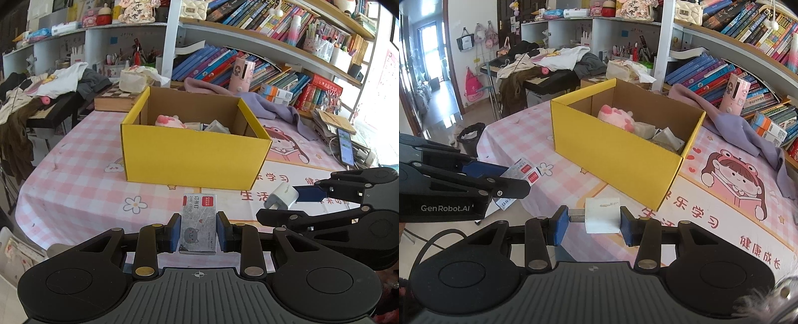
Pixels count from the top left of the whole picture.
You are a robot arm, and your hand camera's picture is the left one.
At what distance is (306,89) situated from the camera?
733 millimetres

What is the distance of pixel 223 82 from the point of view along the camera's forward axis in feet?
2.457

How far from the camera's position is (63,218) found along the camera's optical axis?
0.269 meters

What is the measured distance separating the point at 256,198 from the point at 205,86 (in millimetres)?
476

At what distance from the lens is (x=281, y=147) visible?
20.91 inches

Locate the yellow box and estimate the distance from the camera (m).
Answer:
(197, 149), 0.286 m

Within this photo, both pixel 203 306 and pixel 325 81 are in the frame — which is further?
pixel 325 81

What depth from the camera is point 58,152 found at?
347mm

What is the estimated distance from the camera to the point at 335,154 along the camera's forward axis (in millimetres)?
572

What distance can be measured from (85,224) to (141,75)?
0.459 metres

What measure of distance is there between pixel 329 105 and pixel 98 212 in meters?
1.007

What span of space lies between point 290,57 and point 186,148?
35.76 inches

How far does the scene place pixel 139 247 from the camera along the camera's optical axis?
75 mm

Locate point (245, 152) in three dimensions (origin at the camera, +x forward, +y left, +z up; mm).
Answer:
(296, -73, 31)

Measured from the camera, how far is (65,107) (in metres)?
0.503

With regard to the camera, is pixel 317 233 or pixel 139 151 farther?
pixel 139 151

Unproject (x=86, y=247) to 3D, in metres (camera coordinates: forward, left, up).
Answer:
(0.071, 0.054, -0.036)

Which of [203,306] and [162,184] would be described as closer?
[203,306]
